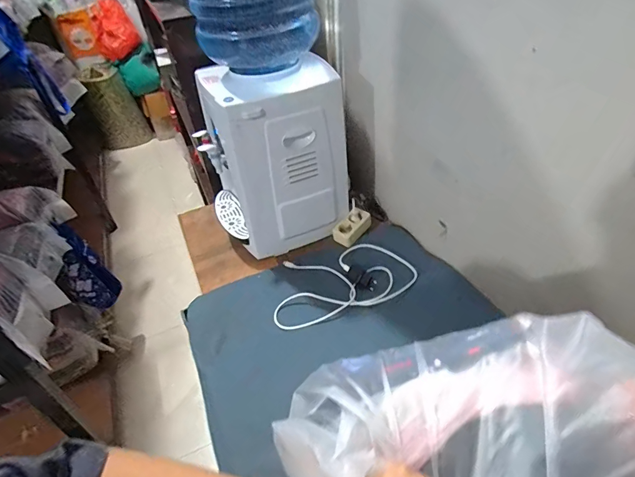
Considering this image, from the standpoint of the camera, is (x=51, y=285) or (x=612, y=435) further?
(x=51, y=285)

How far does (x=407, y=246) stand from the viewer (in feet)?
3.309

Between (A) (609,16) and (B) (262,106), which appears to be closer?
(A) (609,16)

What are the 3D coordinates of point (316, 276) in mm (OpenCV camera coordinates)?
(-2, 93, 974)

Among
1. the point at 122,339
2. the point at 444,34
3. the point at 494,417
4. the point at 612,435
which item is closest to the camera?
the point at 612,435

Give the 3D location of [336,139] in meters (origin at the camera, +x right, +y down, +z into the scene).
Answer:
(0.046, -0.236, 0.960)

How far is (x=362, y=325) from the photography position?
0.844 m

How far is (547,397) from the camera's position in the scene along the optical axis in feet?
0.988

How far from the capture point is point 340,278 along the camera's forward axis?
959 mm

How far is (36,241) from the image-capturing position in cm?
128.3

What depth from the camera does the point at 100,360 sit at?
159.1 centimetres

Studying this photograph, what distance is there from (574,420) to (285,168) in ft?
2.481

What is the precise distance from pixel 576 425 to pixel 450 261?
2.129 feet

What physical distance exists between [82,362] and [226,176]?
105.1 cm

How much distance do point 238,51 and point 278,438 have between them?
750 mm

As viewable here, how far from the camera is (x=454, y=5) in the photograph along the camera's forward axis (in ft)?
2.465

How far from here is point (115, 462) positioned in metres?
0.299

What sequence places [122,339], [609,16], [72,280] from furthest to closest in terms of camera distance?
1. [122,339]
2. [72,280]
3. [609,16]

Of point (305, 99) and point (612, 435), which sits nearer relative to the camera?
point (612, 435)

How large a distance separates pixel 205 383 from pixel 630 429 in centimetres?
73.3

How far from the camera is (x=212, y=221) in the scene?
1.232m

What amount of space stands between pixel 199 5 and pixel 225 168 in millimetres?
348

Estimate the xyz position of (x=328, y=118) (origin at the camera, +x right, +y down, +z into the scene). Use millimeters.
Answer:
(25, -273, 915)
